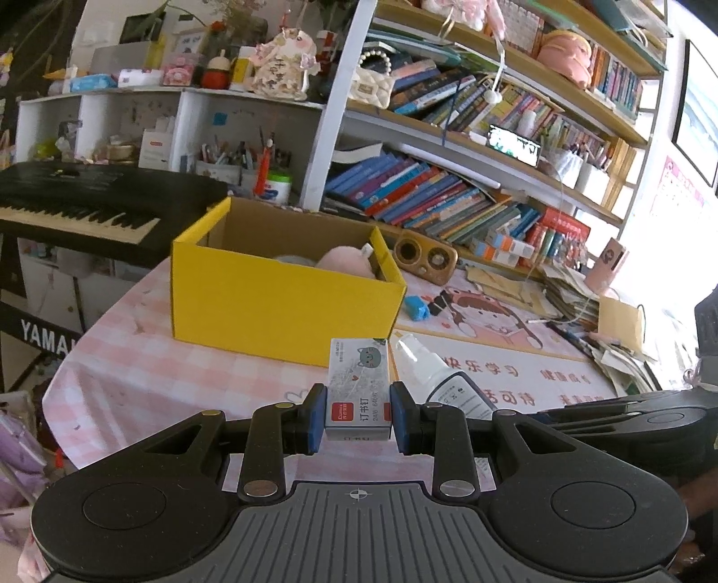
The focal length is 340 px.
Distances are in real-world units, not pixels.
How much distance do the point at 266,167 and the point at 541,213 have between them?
0.77 metres

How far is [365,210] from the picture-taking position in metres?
0.86

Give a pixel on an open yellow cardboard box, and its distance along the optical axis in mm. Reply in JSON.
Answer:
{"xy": [283, 301], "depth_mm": 322}

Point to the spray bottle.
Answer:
(442, 372)

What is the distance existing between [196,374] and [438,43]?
81.6cm

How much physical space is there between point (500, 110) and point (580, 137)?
278 mm

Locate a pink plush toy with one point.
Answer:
[343,265]

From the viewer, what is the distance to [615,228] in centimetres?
85.4

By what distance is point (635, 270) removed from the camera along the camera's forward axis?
0.89 m

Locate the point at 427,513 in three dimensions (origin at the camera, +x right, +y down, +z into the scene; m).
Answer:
(0.012, 0.038, 0.053)

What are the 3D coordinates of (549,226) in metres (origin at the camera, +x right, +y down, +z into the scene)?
(0.591, -0.260, 0.910)

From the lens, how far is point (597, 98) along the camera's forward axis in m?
0.62

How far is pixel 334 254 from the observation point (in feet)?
1.36

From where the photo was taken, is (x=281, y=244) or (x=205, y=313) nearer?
(x=205, y=313)

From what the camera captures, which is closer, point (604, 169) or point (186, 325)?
point (186, 325)

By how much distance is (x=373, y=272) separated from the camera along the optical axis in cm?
44.9

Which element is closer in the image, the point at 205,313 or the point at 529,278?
the point at 205,313

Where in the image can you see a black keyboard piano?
[76,211]

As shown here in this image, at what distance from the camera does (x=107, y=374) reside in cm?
25.9

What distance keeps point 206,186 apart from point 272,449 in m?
0.77

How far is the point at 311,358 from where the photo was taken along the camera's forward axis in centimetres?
36.2
